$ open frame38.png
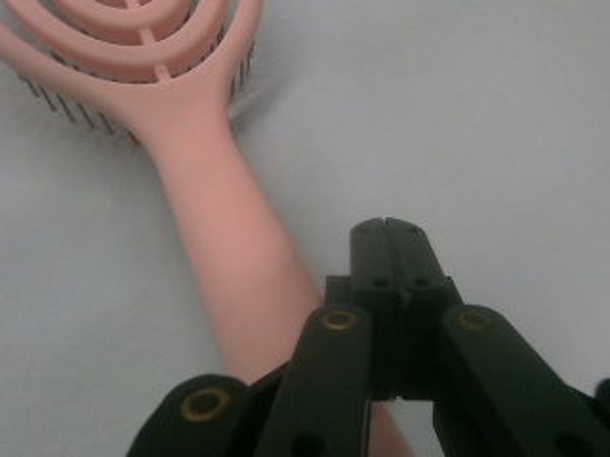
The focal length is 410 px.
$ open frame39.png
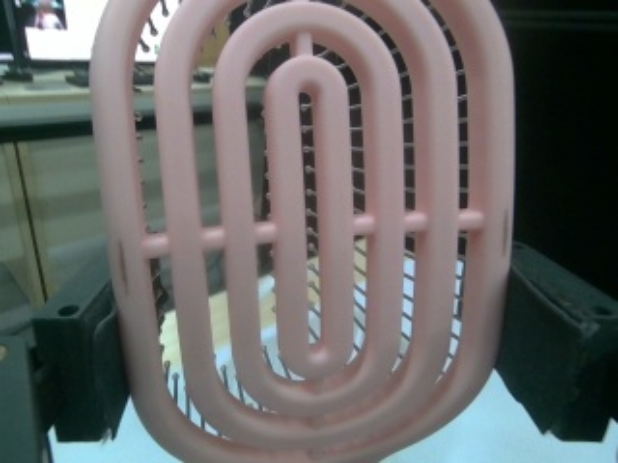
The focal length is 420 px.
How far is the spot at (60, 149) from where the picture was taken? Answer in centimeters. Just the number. 118.1
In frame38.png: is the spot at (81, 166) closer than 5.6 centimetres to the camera no
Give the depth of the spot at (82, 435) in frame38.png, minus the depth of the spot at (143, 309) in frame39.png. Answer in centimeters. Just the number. 3.1
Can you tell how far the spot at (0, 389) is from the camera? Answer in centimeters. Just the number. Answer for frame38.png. 10.3
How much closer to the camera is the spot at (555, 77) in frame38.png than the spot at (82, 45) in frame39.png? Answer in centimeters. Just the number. 120.2
